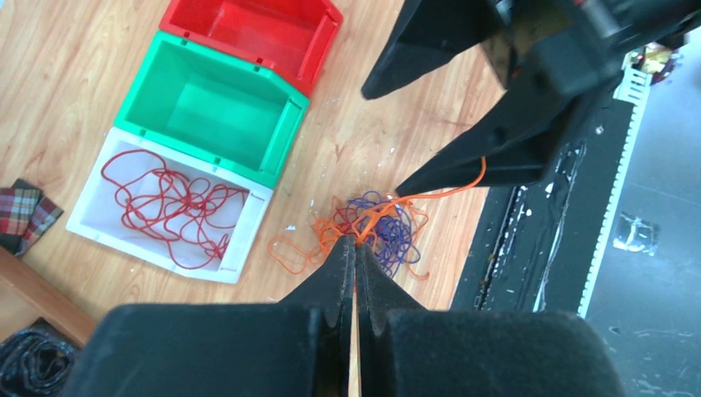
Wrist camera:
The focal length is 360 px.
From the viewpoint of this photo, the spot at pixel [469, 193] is 0.47 m away.
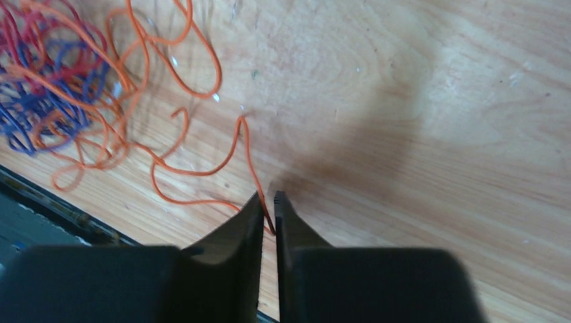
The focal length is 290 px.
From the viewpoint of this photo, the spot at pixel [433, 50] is 0.10 m away.
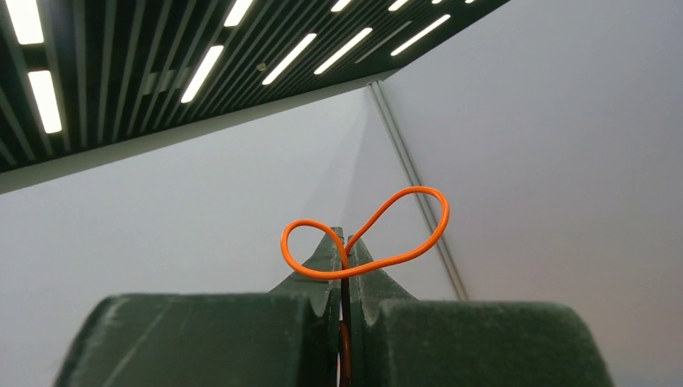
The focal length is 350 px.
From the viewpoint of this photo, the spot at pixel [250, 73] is 3.53 m away.
